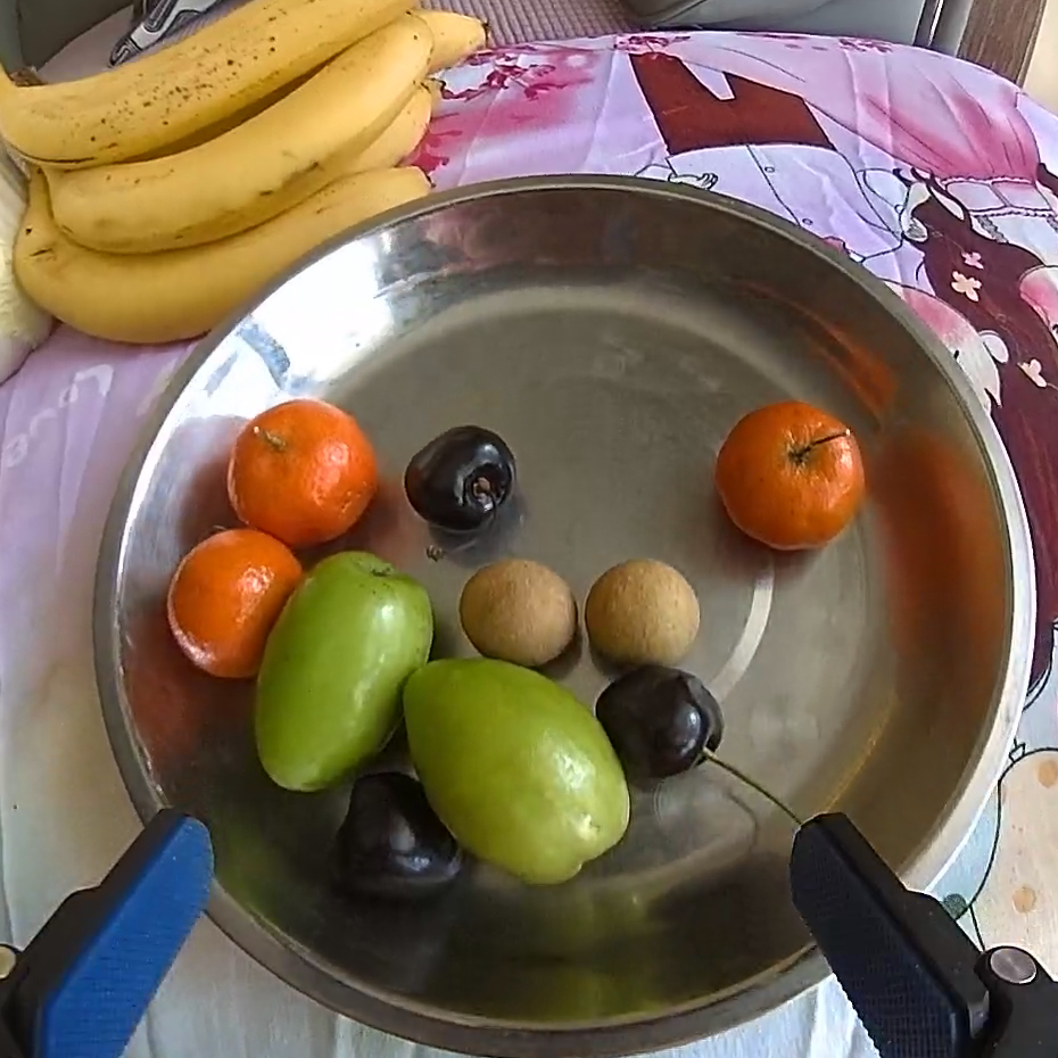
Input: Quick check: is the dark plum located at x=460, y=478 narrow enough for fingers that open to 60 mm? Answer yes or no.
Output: yes
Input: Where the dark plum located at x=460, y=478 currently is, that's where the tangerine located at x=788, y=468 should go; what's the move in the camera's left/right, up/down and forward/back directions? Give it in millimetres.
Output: left by 77 mm; down by 1 mm; forward by 20 mm
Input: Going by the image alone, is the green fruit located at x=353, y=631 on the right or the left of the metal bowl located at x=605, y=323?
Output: left
